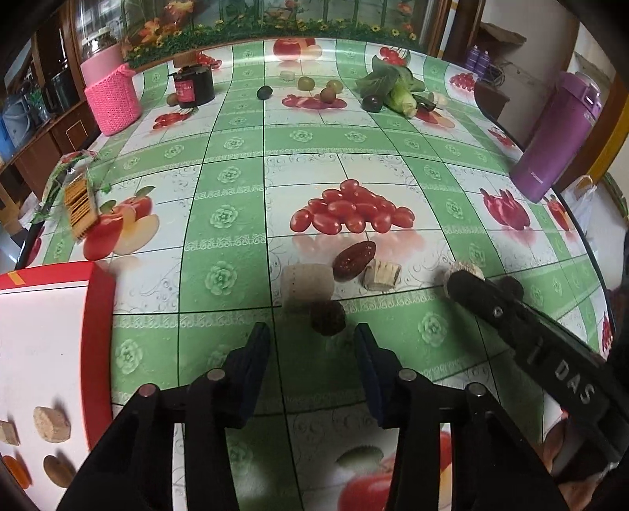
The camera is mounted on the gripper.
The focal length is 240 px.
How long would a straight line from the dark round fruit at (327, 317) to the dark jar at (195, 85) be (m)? 0.339 m
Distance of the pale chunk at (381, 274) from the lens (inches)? 5.1 in
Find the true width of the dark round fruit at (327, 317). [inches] 0.8 in
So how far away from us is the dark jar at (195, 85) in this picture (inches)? 9.2 in
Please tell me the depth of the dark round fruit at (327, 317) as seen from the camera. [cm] 12.6 cm
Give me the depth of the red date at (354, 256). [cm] 13.8 cm
